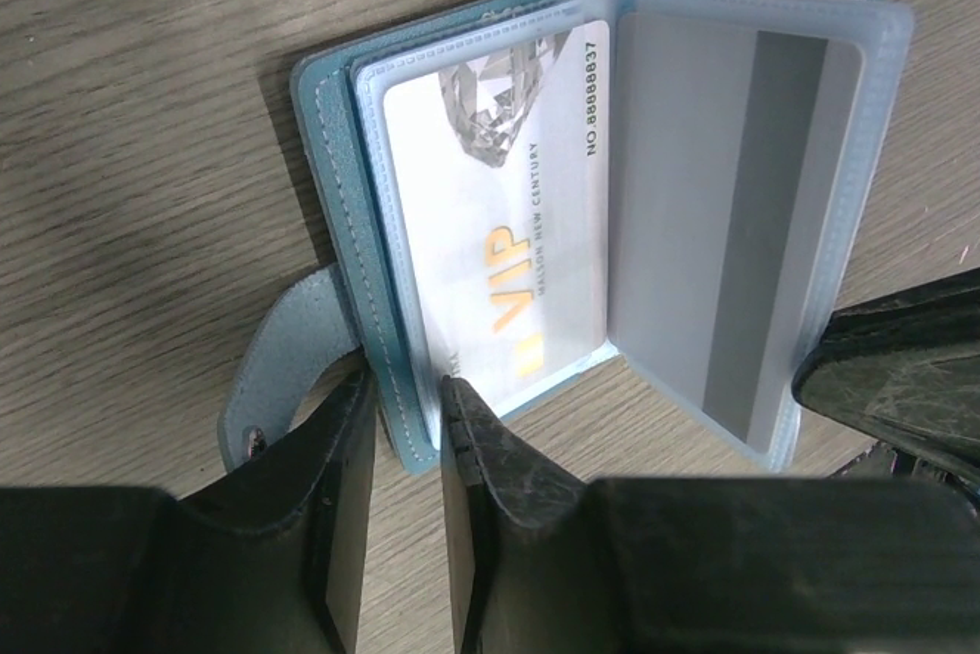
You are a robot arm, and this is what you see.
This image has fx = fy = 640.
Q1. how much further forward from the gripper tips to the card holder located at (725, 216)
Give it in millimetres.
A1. About 12mm.

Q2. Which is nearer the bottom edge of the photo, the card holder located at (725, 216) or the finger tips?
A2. The finger tips.

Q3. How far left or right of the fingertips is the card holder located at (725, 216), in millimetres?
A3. 65mm right.

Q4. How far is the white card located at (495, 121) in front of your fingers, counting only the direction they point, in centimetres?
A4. About 2.6cm.

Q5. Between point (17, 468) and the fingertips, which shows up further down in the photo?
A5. Point (17, 468).

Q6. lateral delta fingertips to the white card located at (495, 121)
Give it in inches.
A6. 0.8in right.

